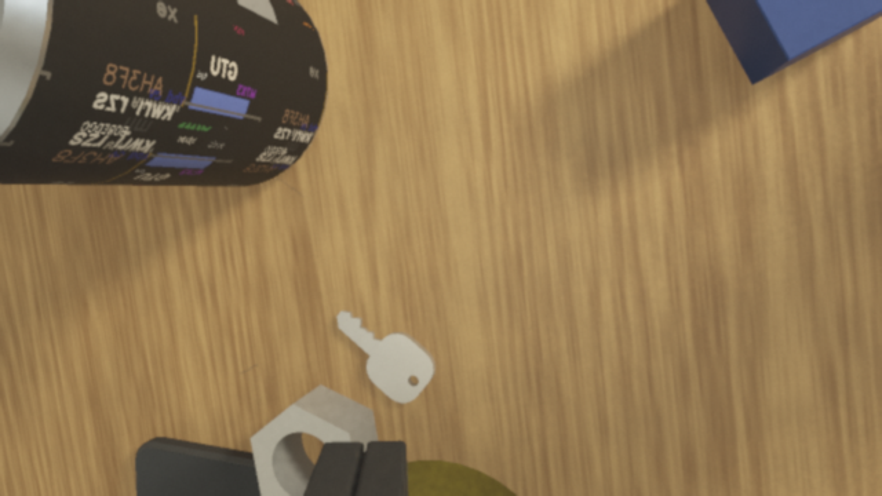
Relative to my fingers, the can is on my left.
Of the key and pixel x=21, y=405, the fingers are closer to the key.
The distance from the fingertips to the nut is 13 cm.
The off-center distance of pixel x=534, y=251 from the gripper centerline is 4 cm right.
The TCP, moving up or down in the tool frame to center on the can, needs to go 6 cm up.
